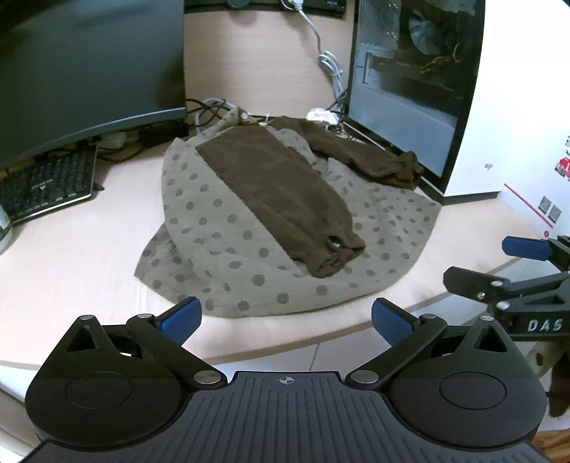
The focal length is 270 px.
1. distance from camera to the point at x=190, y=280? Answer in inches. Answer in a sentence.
The camera sees the point at x=190, y=280 at a depth of 9.0 inches.
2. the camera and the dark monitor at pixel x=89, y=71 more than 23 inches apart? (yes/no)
No.
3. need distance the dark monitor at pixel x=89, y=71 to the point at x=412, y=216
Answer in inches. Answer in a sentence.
The Euclidean distance from the dark monitor at pixel x=89, y=71 to the point at x=412, y=216 measures 20.9 inches.
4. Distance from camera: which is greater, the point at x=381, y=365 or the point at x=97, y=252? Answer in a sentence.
Looking at the point at x=381, y=365 and the point at x=97, y=252, the one further back is the point at x=97, y=252.
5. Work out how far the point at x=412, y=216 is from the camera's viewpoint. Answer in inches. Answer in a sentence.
The z-distance from the camera to the point at x=412, y=216 is 13.1 inches.
